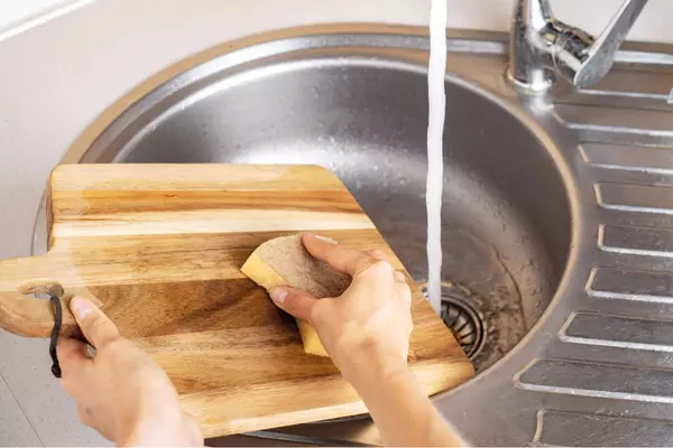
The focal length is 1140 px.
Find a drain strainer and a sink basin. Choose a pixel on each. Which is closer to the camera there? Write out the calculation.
Drain strainer: pixel (461, 320), depth ≈ 99.4 cm
Sink basin: pixel (379, 168), depth ≈ 111.7 cm
Compare the depths: 99.4 < 111.7
Answer: drain strainer
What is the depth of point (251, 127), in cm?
108.2
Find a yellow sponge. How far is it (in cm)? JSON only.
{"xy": [297, 276], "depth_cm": 81.1}
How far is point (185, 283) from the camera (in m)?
0.82
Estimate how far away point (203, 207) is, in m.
0.88
